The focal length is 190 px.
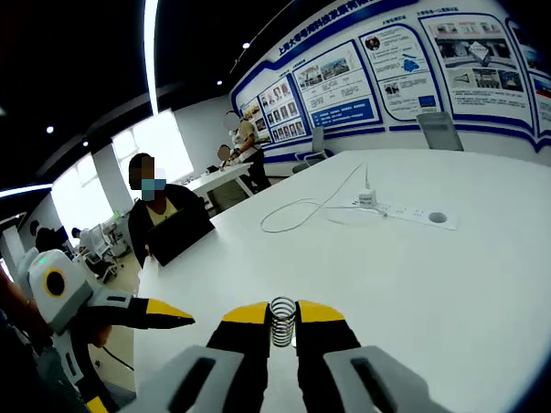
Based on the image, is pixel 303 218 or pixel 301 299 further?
pixel 303 218

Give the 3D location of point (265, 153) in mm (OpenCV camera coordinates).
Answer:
(-240, -1226, 4374)

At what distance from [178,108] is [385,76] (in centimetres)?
444.2

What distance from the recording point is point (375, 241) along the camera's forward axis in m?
0.298

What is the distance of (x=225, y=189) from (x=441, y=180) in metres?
2.868

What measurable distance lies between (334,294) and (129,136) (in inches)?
203.05

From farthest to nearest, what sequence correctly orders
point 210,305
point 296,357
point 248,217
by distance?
1. point 248,217
2. point 210,305
3. point 296,357

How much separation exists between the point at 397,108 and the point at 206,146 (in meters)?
4.221

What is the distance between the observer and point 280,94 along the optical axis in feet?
9.571

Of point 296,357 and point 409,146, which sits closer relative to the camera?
point 296,357

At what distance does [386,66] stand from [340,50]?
616 mm

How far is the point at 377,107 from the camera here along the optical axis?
172.3cm

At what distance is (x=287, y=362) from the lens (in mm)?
162

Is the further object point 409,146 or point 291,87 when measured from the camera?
point 291,87

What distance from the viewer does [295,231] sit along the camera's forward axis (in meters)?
0.431

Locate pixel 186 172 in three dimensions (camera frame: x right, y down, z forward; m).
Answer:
(-2.172, -0.845, 4.314)

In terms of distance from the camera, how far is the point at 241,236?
19.97 inches

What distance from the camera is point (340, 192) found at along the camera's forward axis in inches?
21.49

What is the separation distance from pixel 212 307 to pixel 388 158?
807 millimetres

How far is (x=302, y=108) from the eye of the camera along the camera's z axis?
269.3 cm

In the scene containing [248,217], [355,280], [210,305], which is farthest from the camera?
[248,217]

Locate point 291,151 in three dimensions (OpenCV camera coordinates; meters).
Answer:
(0.285, -1.039, 3.503)

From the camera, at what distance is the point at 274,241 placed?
1.383 ft
